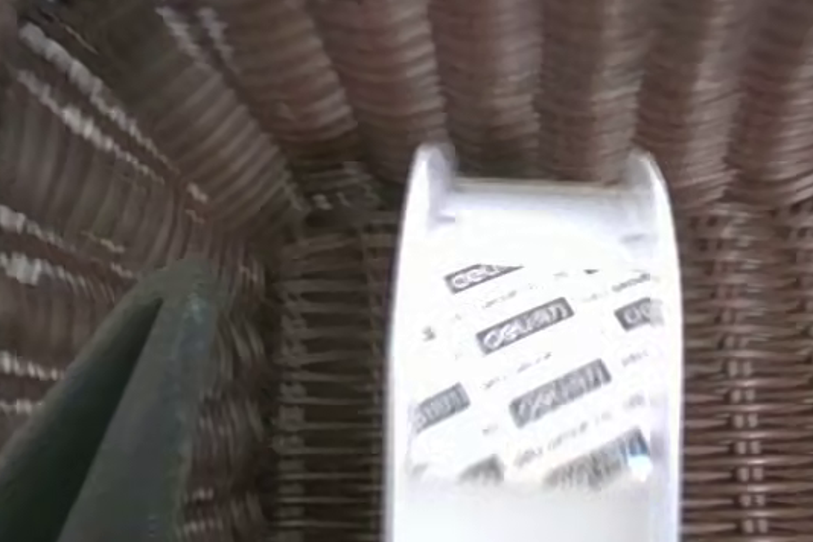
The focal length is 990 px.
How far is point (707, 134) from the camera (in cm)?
21.0
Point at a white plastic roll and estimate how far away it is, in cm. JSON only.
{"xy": [532, 487], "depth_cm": 12.7}
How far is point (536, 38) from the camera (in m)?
0.18
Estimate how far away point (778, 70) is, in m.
0.19
